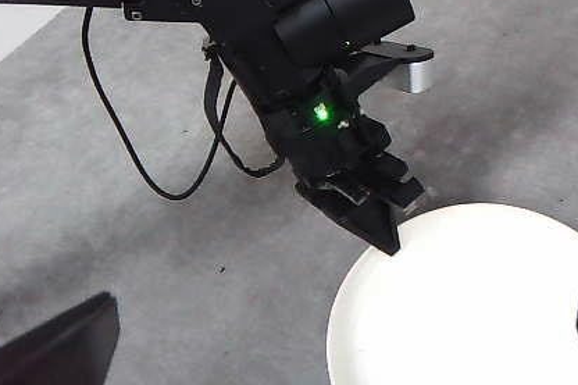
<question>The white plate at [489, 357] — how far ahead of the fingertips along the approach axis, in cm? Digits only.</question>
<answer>24.5</answer>
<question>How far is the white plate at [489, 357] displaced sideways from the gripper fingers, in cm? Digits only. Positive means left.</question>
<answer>-9.6</answer>
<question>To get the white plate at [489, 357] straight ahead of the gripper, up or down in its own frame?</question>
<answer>down</answer>
